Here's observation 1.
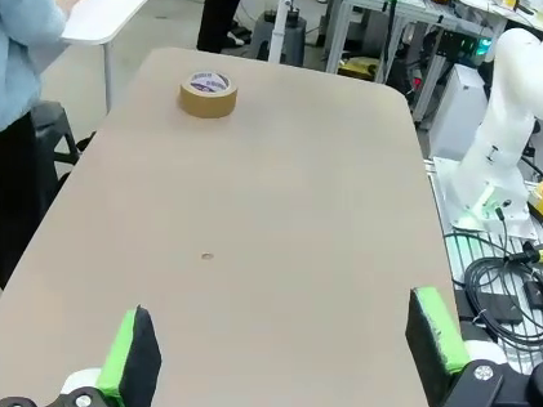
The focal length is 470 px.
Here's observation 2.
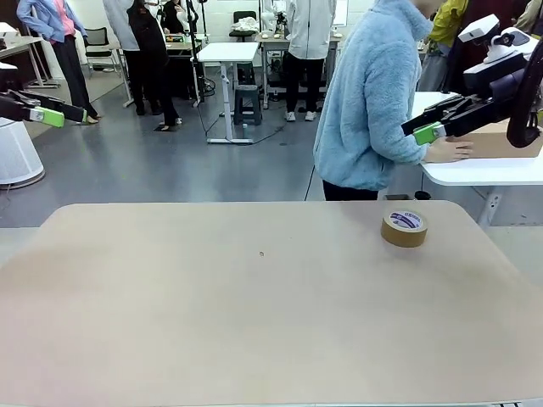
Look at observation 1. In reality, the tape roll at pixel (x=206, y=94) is 10.8 cm wide.
